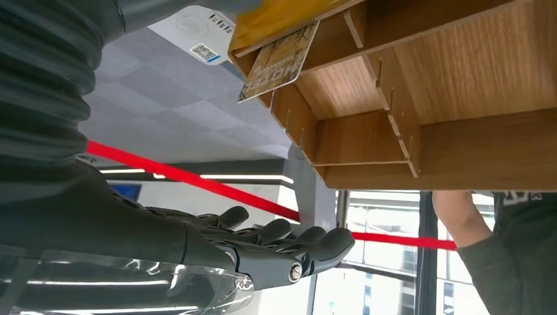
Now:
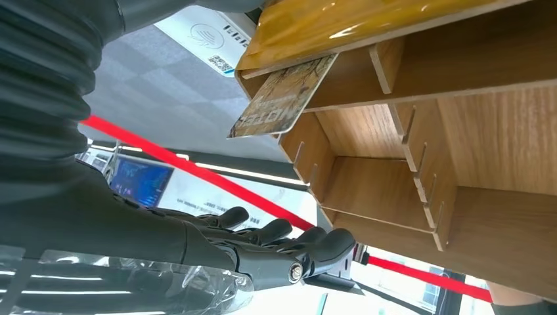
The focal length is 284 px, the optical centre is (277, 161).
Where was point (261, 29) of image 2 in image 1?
[244, 14]
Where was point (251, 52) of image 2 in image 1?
[241, 33]
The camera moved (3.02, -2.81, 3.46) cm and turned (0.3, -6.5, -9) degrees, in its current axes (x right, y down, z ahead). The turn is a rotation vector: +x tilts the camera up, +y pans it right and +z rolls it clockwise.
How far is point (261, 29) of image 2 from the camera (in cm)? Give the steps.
Same point in image 1: (244, 14)
Lens distortion: small
Without the rotation = (244, 14) rotated by (-0.3, 6.5, 9) degrees = (299, 15)
Shift in x = 299 - 261 = 38 px
Pixels from centre = 299 - 277 = 22 px
Depth = (focal length * move right - pixels from centre * move ahead) / shift = (284 * 3.02 - 22 * 3.46) / 38 = (857.68 - 76.12) / 38 = 781.56 / 38 = 20.6 cm
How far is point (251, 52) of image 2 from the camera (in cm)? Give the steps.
Same point in image 1: (241, 33)
Lens distortion: small
Without the rotation = (241, 33) rotated by (-0.3, 6.5, 9) degrees = (293, 34)
Shift in x = 293 - 251 = 42 px
Pixels from centre = 293 - 277 = 16 px
Depth = (focal length * move right - pixels from centre * move ahead) / shift = (284 * 3.02 - 16 * 3.46) / 42 = (857.68 - 55.36) / 42 = 802.32 / 42 = 19.1 cm
